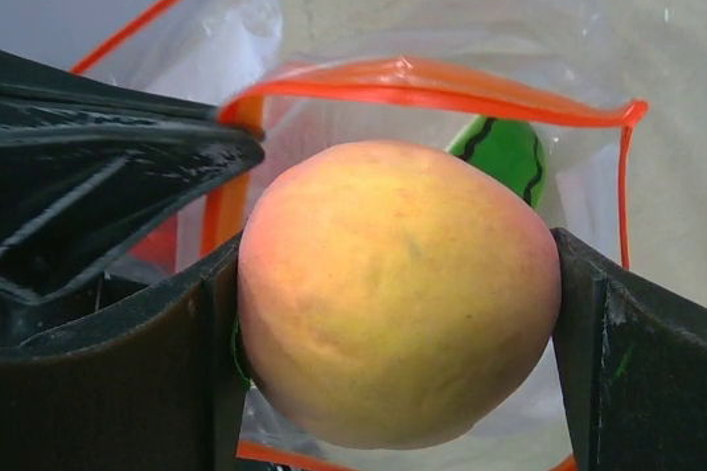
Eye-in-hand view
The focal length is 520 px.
> From the tips of the fingers, how far is it to the peach at (398, 275)?
1: 5cm
2: 1cm
3: 2cm
4: 11cm
1
